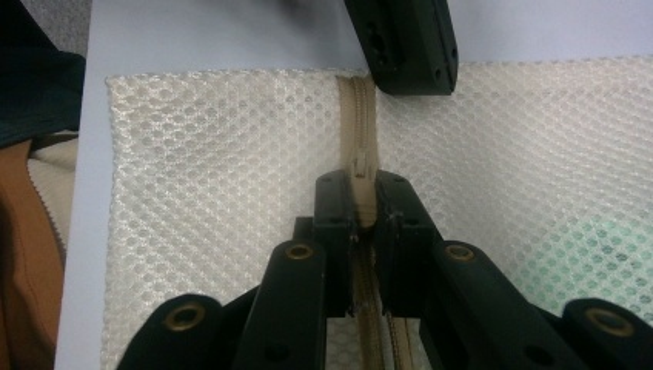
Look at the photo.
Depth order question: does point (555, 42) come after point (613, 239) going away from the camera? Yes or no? Yes
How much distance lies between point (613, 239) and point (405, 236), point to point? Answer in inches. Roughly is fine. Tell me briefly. Best guess: 4 in.
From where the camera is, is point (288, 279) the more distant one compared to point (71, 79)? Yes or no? No
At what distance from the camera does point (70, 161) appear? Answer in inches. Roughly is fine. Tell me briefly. It's about 7 in away.
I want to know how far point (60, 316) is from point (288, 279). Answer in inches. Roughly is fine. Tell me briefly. Roughly 4 in.
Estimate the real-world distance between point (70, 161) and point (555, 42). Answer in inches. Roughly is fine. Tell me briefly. About 10 in.
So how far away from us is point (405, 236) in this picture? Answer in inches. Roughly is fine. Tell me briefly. Close to 3 in.
